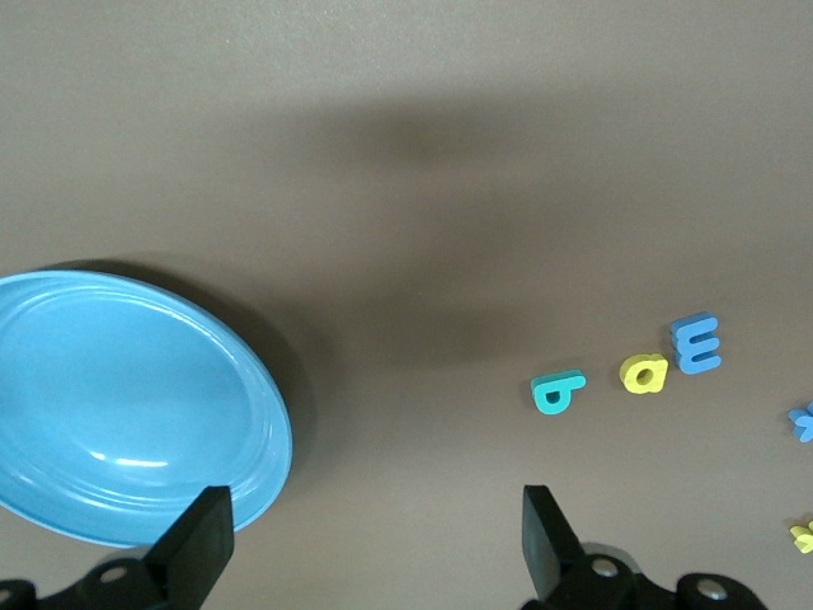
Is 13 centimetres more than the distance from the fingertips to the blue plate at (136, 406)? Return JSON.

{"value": false}

